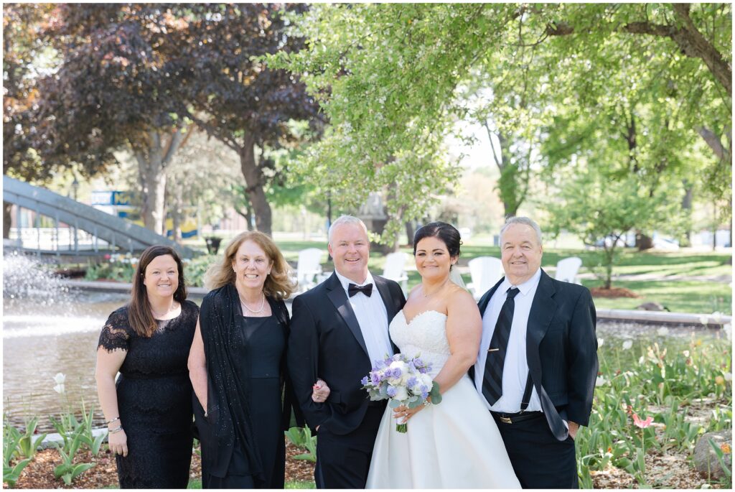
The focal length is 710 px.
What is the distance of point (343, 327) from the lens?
4176 mm

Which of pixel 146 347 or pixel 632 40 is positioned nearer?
pixel 146 347

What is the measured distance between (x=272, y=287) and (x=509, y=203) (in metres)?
24.3

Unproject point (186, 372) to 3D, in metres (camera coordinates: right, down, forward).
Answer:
(-1.10, 0.77, 4.31)

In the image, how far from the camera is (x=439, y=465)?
402cm

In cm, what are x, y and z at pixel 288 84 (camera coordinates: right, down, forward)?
(-238, -489, 2144)

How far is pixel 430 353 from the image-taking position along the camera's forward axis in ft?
13.3

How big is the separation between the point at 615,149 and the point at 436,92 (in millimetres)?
21968

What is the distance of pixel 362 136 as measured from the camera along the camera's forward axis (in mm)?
7004

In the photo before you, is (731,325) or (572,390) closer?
(572,390)

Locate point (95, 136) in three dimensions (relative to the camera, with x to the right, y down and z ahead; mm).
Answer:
(-9264, -3735, 24062)

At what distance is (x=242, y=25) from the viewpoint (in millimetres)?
21766

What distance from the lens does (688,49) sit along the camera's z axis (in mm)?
6684

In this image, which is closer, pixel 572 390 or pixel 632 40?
pixel 572 390

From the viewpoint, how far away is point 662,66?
30.1 feet

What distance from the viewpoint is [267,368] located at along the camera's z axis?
13.5 ft

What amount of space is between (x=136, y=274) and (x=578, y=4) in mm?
4919

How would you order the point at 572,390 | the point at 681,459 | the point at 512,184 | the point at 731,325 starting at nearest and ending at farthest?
1. the point at 572,390
2. the point at 681,459
3. the point at 731,325
4. the point at 512,184

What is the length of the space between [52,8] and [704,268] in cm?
2554

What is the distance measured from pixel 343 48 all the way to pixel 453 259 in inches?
160

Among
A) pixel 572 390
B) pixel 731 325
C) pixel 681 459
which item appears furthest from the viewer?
pixel 731 325

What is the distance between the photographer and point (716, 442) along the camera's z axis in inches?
214

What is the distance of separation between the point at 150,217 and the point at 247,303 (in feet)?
80.2
